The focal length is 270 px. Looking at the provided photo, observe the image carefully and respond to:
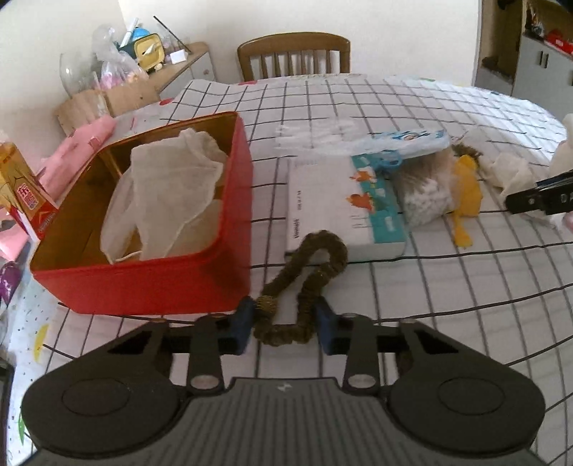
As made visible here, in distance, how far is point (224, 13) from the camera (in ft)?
2.612

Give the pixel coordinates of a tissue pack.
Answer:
(340,201)

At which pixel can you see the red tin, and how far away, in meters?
[143, 287], 0.151 meters

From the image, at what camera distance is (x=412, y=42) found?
866 millimetres

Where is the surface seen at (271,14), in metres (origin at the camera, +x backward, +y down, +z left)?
(-0.814, -0.918, 0.051)

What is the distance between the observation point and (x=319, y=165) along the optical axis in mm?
235

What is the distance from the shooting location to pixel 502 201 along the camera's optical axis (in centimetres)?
20.6

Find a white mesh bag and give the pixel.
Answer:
(172, 186)

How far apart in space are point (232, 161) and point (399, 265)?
14.1 cm

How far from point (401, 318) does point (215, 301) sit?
12.2 cm

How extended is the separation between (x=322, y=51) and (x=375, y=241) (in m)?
1.028

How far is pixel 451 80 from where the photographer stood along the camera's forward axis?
978 mm

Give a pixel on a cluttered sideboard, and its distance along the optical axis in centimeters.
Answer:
[143,72], 60.5 centimeters

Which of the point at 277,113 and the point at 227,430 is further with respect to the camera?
the point at 277,113

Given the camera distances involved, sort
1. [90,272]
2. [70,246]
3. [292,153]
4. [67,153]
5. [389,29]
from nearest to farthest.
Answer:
1. [90,272]
2. [70,246]
3. [292,153]
4. [67,153]
5. [389,29]

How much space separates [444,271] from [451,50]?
1.338 m

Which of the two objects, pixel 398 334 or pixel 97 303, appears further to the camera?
pixel 97 303

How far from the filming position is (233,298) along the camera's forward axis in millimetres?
169

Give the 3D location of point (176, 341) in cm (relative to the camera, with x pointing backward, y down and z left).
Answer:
(-8.3, 3.6, 3.7)

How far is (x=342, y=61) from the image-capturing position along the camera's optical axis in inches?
33.04

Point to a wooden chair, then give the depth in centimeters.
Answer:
[293,42], 84.3 centimeters

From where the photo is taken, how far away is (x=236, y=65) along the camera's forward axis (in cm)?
98.7
